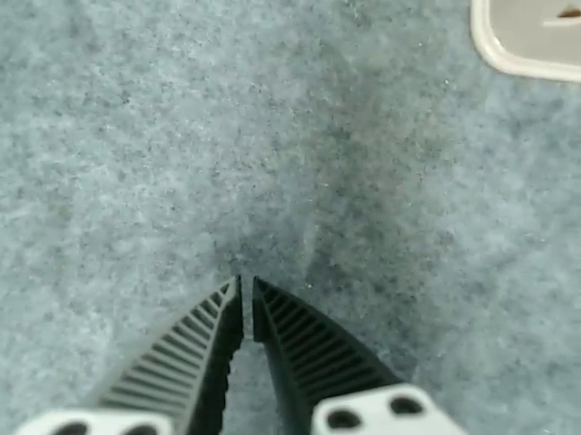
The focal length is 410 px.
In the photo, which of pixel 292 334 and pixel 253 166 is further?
pixel 253 166

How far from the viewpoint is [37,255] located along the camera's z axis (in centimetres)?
16.7

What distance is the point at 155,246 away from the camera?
0.553 feet

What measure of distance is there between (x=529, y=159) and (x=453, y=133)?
3.3cm

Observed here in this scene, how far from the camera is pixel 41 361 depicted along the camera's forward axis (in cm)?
16.6

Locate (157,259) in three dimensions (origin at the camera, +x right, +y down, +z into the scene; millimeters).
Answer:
(-50, 19, 169)

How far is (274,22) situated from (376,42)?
0.04m

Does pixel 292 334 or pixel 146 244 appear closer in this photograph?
pixel 292 334

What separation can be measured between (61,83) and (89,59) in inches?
0.60

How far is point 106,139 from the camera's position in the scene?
0.557ft

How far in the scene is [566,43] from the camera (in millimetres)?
159

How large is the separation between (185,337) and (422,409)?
0.172ft

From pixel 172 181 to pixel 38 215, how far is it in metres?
0.06

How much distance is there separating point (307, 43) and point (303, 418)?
14.4 cm

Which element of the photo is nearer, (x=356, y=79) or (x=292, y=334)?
(x=292, y=334)

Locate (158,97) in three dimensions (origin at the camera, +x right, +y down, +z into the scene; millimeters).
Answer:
(-50, -48, 171)

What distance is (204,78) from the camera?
17.1cm

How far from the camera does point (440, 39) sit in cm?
17.2

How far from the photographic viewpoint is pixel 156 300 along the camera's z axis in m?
0.17

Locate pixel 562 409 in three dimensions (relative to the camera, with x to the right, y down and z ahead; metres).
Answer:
(0.116, 0.081, 0.169)

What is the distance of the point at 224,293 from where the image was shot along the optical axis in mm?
116
